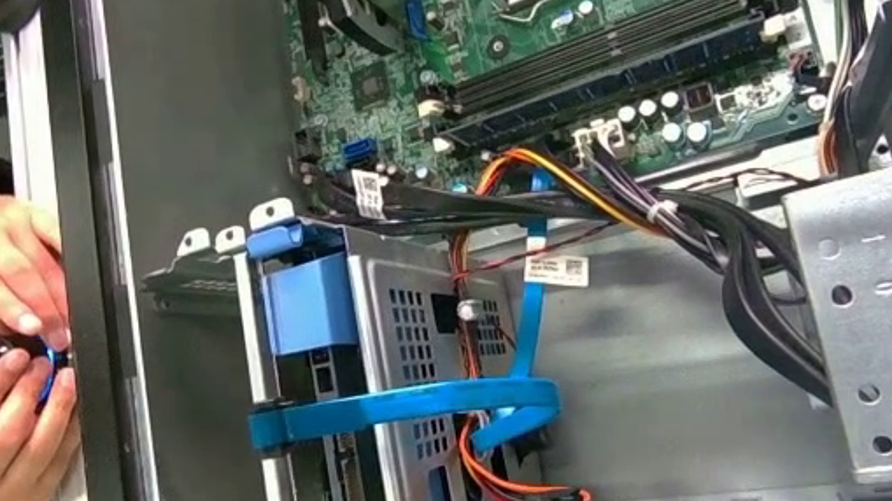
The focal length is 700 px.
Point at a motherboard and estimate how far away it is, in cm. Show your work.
Position in the image: (479, 11)
Endpoints: (286, 27), (808, 27)
Apparent span = 808 − 286 = 522 px
True span ≈ 26.3 cm
Distance = focal length × true span ÷ apparent span = 700 × 26.3 ÷ 522 = 35.3 cm
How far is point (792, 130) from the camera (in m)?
0.28
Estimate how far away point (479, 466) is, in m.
0.24
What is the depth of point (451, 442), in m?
0.25
